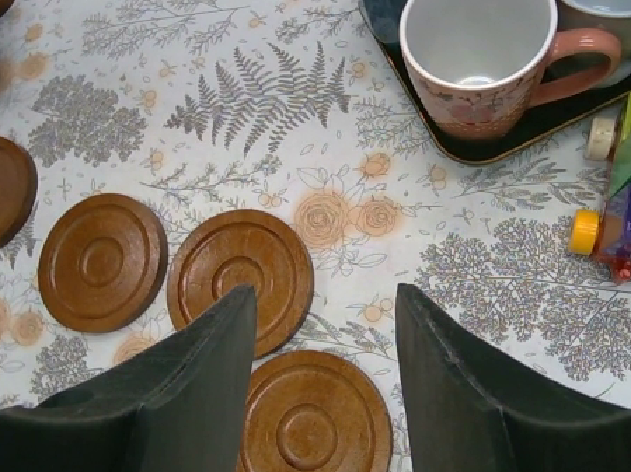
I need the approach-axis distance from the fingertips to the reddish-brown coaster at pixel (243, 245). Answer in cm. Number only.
16.3
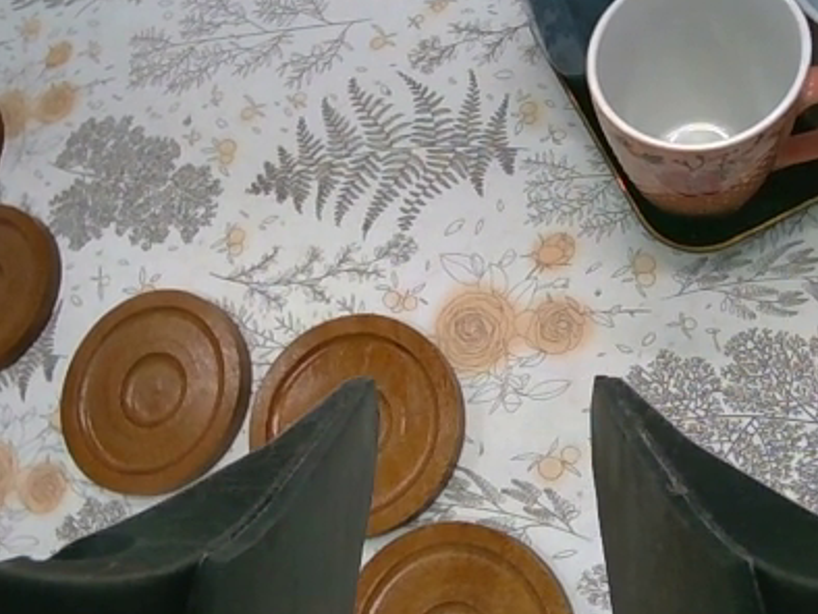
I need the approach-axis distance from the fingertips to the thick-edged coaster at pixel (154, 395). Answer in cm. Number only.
15.3
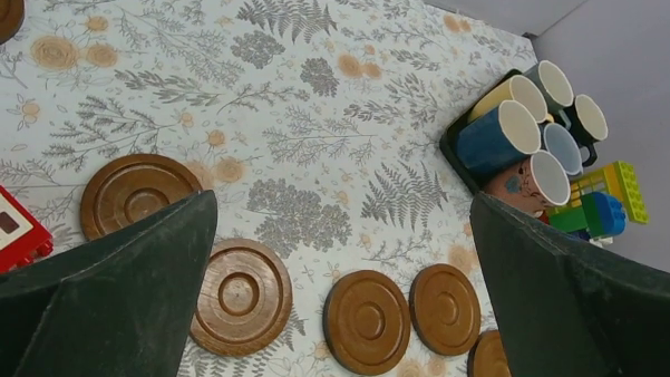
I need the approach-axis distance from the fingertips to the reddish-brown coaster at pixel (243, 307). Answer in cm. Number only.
6.9
